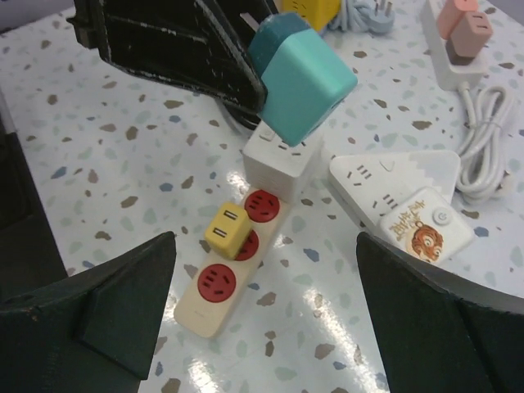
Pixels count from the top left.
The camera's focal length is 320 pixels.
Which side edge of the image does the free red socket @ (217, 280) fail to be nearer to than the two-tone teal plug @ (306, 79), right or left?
right
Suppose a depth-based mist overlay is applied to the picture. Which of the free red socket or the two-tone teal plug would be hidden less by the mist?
the two-tone teal plug
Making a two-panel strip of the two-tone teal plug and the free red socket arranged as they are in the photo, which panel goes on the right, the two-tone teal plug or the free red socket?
the two-tone teal plug
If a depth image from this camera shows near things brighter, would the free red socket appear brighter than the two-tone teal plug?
no
